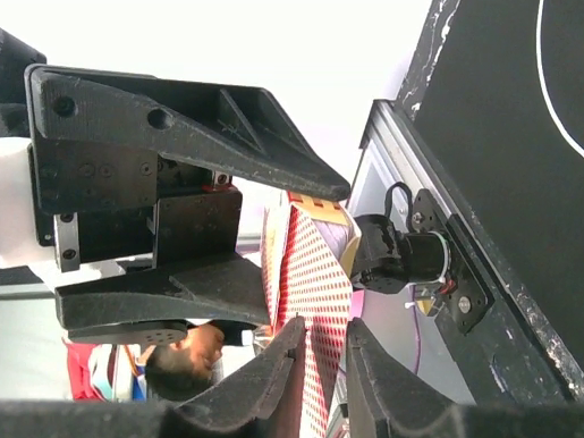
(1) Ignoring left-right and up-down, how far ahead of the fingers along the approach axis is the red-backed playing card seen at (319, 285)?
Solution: 1.6 centimetres
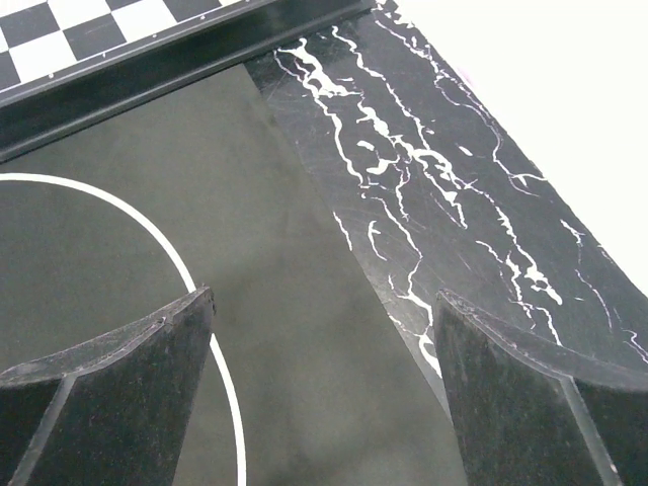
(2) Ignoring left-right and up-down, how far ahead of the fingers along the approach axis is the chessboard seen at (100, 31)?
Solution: 20.6 centimetres
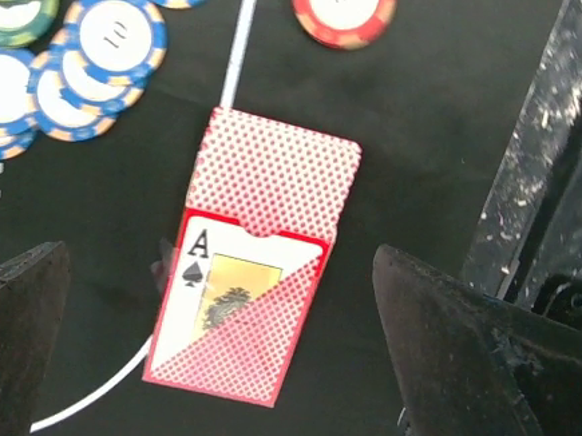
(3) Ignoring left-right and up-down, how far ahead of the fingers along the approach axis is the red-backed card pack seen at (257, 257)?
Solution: 4.4 centimetres
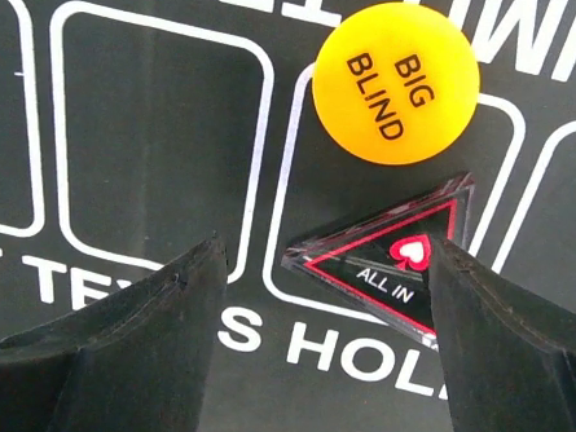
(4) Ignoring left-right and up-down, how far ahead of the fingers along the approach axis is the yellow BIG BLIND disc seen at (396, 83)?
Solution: 3.7 centimetres
